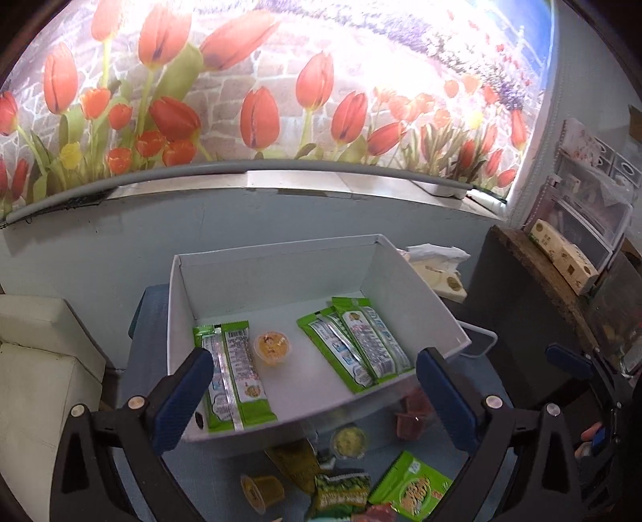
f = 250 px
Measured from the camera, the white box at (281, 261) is 12.7 in away.
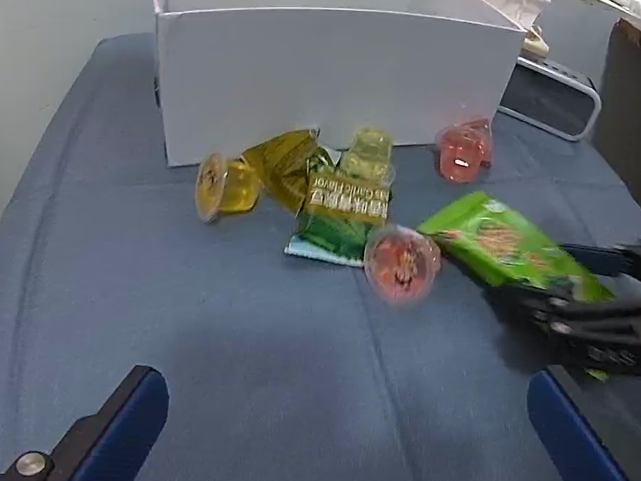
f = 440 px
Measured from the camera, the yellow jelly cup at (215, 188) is 10.3 in away.
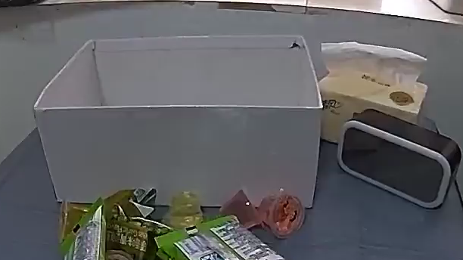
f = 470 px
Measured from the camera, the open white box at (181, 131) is 17.5 in away.
